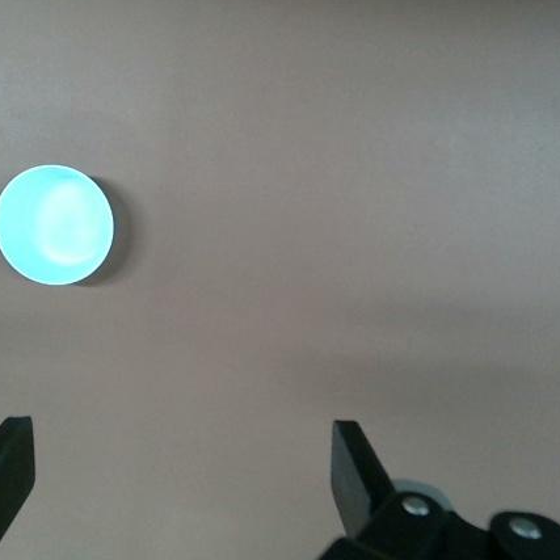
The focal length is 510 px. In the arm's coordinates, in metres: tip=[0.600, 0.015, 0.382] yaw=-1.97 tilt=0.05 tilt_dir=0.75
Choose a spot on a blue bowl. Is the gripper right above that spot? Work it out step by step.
Blue bowl: at (53, 219)
Going straight down, the gripper lands at: (222, 268)
Gap right in the image: about -0.178 m
Gap up in the image: about 0.055 m
Image right, in the arm's axes = (cos(yaw), sin(yaw)) = (cos(-1.97), sin(-1.97)) = (-0.389, -0.921)
Image up, in the arm's axes = (-sin(yaw), cos(yaw)) = (0.921, -0.389)
Move = gap right * image right + gap up * image up = -0.178 * (-0.389, -0.921) + 0.055 * (0.921, -0.389) = (0.120, 0.143) m
New position = tip + move = (0.600, 0.015) + (0.120, 0.143) = (0.720, 0.158) m
Distance to move = sqrt(0.120^2 + 0.143^2) = 0.187 m
Lined up (within 0.02 m)? 0.187 >= 0.02, so no
